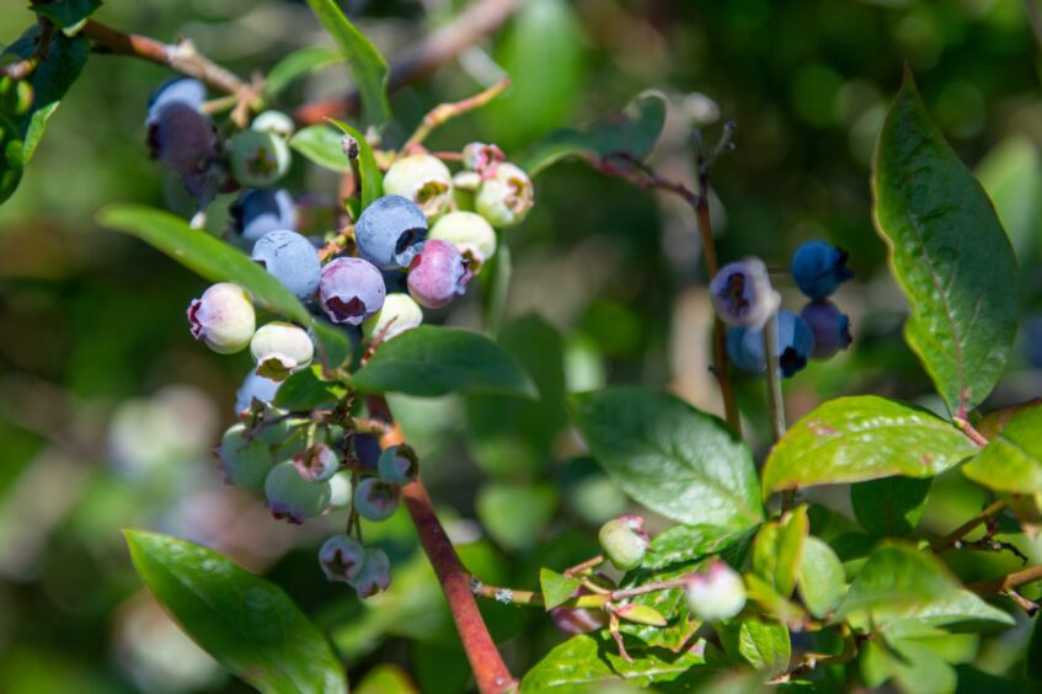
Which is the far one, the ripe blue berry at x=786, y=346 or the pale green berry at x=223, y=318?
The ripe blue berry, it's more distant.
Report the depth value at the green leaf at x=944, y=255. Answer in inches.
Roughly 10 inches from the viewpoint.
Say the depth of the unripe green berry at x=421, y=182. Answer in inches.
I'd estimate 11 inches.
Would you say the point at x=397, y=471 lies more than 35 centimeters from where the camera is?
No.
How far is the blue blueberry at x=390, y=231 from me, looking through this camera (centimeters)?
Roughly 25 centimeters from the viewpoint.
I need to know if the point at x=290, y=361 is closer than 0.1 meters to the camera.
No.
